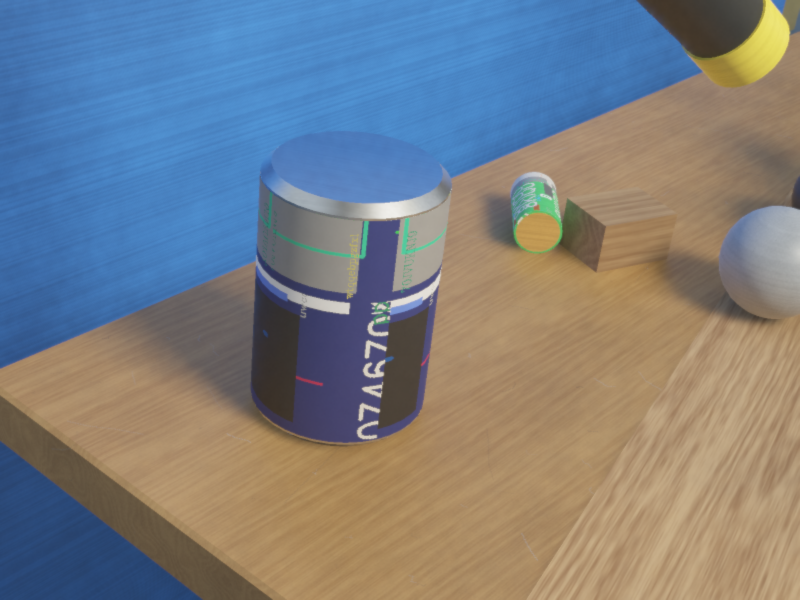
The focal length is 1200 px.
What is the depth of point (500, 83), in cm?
95.1
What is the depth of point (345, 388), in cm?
47.0
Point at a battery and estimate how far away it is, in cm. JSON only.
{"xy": [535, 213], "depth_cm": 63.9}
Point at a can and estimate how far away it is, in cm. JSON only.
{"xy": [346, 285], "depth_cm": 44.6}
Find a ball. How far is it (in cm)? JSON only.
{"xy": [764, 262], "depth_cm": 58.2}
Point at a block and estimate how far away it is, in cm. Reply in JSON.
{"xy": [617, 229], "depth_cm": 63.1}
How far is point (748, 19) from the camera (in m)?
0.372
